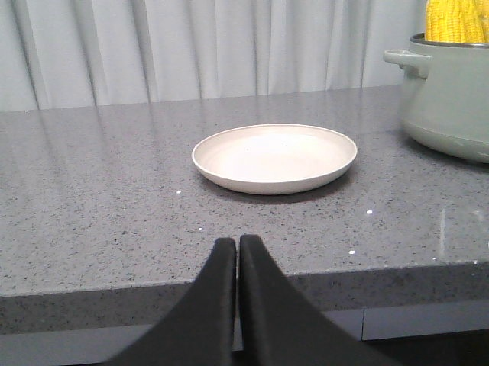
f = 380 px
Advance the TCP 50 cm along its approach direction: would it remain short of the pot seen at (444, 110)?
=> no
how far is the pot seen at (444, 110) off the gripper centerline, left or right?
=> right: 23.8 cm
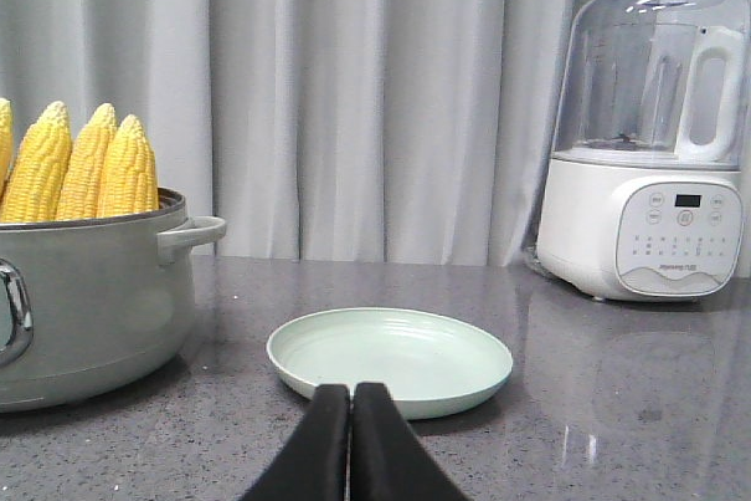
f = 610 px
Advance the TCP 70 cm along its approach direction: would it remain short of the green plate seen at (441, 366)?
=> no
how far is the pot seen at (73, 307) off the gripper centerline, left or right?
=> left: 17.6 cm
